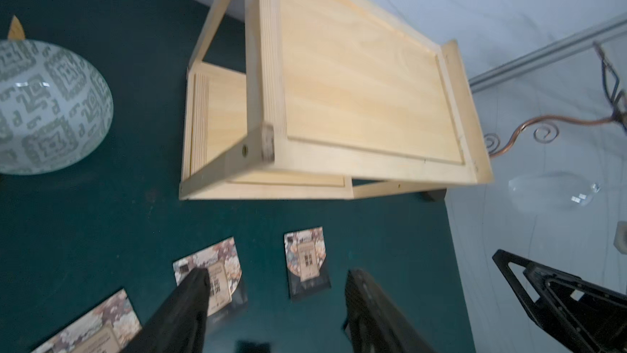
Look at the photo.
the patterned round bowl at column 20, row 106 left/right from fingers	259 mm to the left.
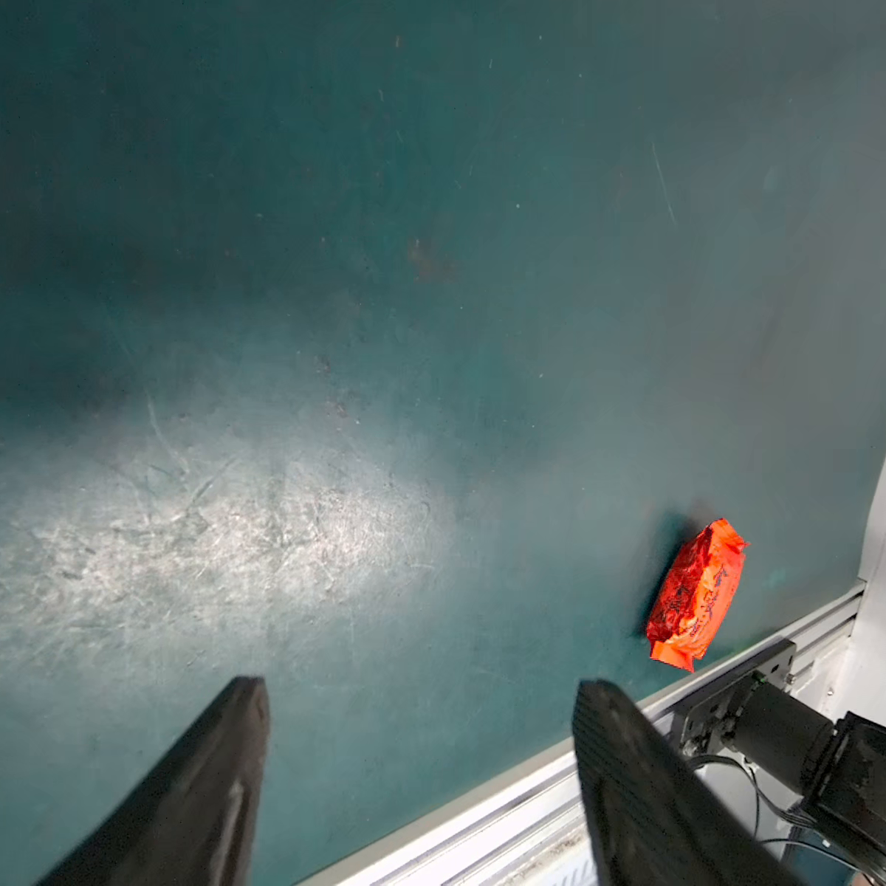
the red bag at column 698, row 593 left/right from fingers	174 mm to the right.
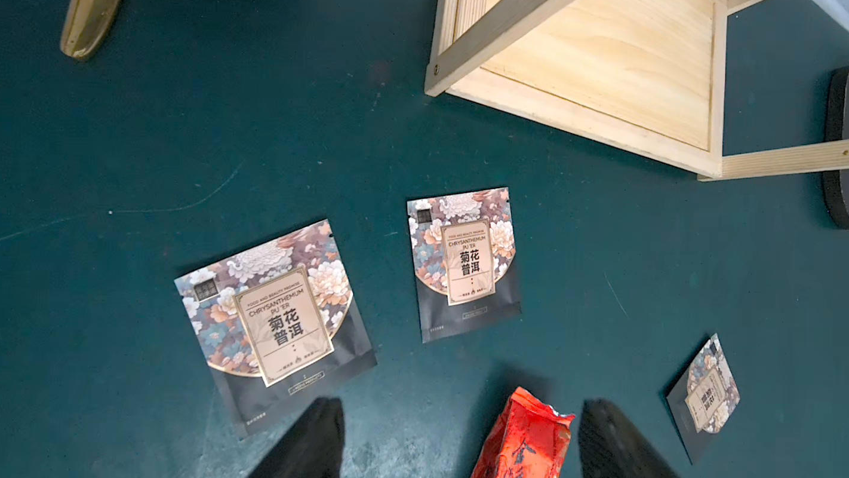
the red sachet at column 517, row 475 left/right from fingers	35 mm to the right.
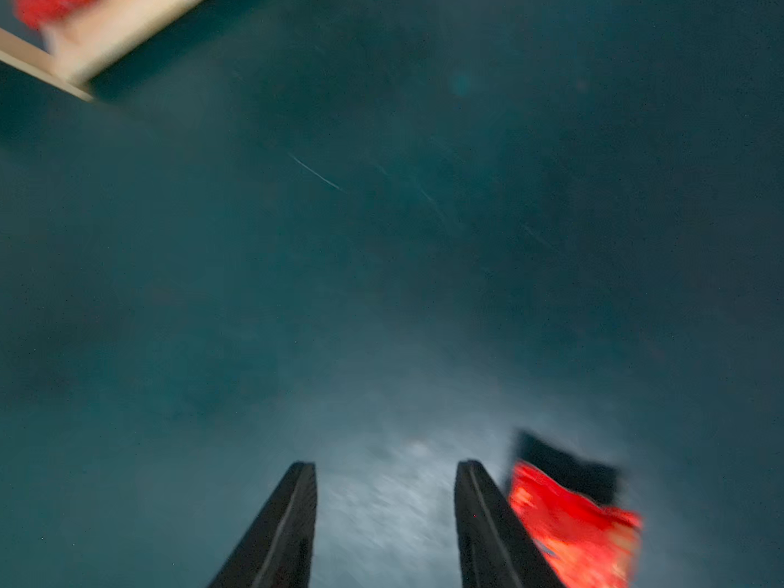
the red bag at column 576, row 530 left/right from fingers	92 mm to the right.
